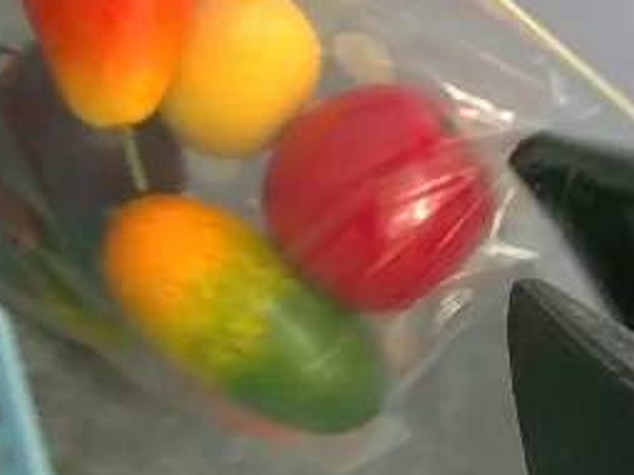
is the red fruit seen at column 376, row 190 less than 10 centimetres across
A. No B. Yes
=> B
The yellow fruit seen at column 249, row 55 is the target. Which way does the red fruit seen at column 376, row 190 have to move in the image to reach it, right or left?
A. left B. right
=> A
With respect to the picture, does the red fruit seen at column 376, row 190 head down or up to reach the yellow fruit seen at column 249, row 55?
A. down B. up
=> B
